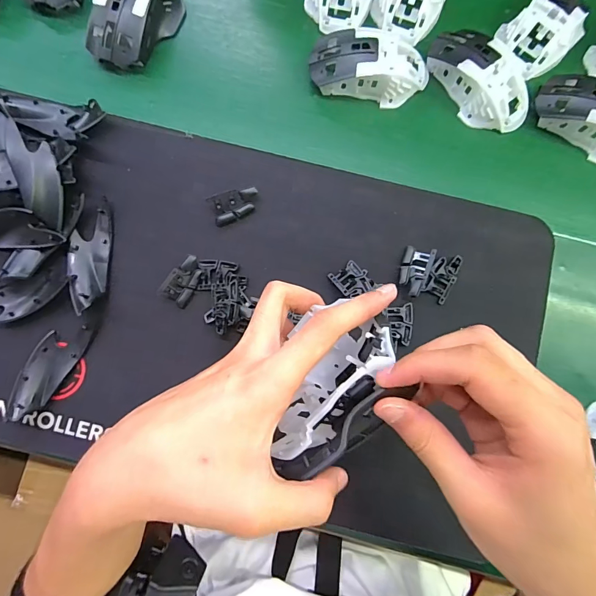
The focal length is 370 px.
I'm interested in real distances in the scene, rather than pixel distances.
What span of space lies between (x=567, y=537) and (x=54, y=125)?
0.45 m

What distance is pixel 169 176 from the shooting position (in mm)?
337

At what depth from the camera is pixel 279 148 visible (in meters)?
0.35

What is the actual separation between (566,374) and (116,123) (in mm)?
462

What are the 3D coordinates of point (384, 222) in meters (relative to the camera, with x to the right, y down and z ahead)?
(0.078, -0.070, 0.337)

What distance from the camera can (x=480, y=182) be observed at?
359 millimetres

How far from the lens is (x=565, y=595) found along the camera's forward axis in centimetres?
17.3

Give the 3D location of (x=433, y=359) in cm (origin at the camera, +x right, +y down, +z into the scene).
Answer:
(6.6, 2.9, 18.2)

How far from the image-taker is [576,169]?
365 millimetres

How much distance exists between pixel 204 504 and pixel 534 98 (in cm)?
44.2

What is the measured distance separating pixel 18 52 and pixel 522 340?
1.843 feet

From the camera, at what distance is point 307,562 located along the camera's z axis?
0.36 metres

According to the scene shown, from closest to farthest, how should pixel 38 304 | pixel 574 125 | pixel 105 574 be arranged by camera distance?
1. pixel 105 574
2. pixel 38 304
3. pixel 574 125

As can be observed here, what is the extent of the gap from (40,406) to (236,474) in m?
0.23

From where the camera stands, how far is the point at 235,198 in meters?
0.33

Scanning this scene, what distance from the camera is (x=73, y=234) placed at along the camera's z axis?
32.2 cm

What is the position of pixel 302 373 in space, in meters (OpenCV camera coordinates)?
(0.002, 0.038, 0.193)

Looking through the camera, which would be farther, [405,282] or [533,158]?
[533,158]

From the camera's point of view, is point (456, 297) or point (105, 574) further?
point (456, 297)

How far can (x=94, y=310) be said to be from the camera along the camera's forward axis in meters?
0.32

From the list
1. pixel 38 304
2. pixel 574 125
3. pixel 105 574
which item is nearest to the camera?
pixel 105 574

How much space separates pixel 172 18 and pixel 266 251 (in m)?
0.26
